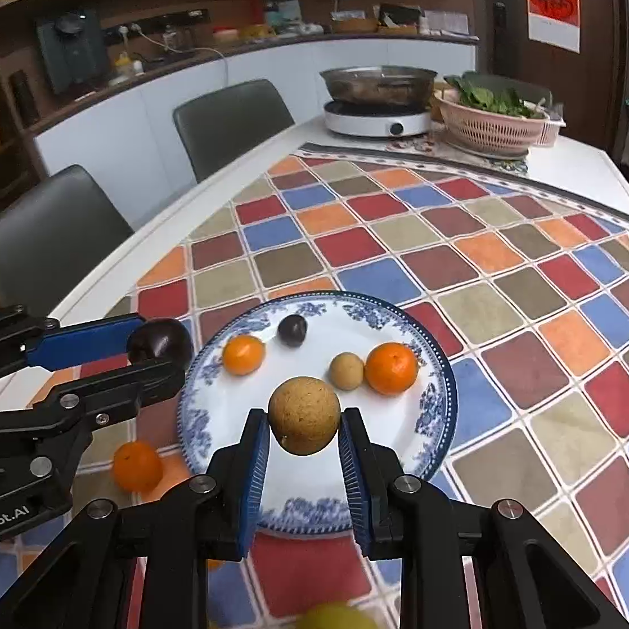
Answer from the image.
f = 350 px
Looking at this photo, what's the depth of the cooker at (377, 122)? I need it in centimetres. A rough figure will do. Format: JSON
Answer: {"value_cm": 59}
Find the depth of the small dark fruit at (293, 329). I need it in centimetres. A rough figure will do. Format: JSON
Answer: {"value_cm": 29}
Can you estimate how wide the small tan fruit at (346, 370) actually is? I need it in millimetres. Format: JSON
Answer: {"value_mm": 27}
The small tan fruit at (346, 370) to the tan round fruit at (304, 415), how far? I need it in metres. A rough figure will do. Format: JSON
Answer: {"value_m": 0.16}
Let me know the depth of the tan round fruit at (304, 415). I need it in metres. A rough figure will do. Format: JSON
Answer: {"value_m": 0.10}
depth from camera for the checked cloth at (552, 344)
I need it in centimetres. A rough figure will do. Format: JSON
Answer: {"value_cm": 26}
